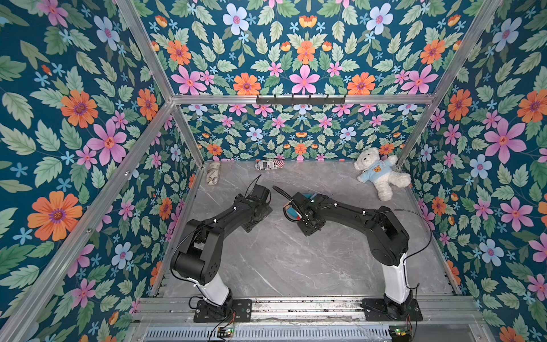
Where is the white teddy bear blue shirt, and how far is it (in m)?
(376, 169), 1.077 m
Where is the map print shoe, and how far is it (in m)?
(214, 168), 1.153 m
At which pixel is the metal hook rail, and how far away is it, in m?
(310, 101), 0.933 m
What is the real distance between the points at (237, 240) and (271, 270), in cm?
20.1
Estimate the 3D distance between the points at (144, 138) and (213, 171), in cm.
39.9
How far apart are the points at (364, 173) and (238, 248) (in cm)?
73.8
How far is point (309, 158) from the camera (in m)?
1.243
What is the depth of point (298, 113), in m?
1.026
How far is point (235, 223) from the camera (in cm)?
58.5
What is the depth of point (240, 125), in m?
1.074
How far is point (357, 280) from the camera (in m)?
0.823
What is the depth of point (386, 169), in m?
1.074
